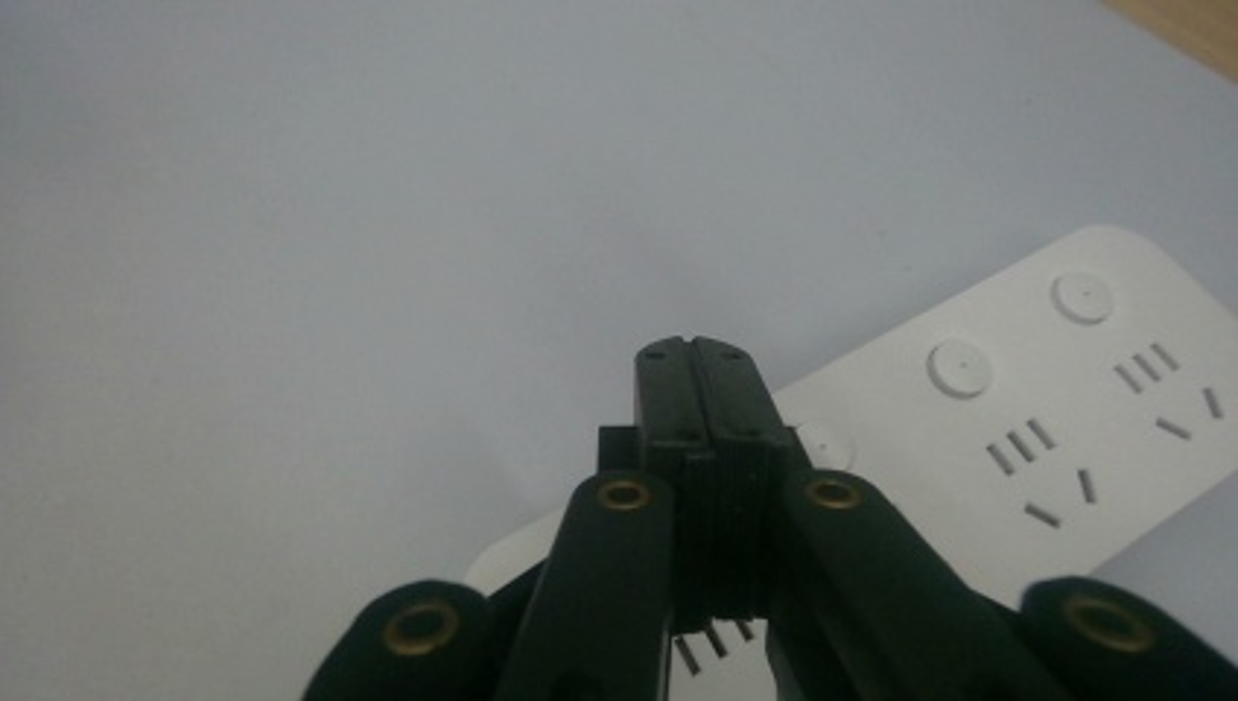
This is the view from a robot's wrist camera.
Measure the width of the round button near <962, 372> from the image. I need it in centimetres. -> Probably around 1.4 cm.
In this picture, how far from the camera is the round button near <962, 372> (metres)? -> It's about 0.150 m away.
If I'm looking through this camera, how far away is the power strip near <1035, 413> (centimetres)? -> It's about 14.8 cm away.
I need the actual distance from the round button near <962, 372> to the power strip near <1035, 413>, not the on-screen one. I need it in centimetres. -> Straight line: 1.9 cm.
